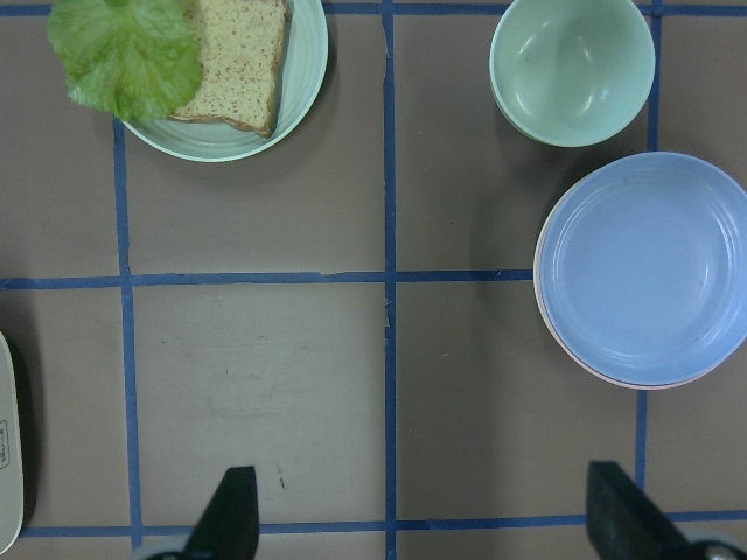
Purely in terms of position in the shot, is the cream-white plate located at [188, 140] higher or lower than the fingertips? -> higher
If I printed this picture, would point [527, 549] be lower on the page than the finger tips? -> yes
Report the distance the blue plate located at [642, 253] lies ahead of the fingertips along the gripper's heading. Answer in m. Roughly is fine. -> approximately 0.35 m
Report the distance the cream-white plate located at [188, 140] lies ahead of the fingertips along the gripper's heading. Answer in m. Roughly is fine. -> approximately 0.34 m
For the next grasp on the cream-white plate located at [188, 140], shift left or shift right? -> left
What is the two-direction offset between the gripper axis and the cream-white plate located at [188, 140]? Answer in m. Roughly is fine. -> 0.18 m to the left and 0.15 m up
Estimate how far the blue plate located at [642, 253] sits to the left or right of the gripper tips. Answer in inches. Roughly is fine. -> 9 in to the right
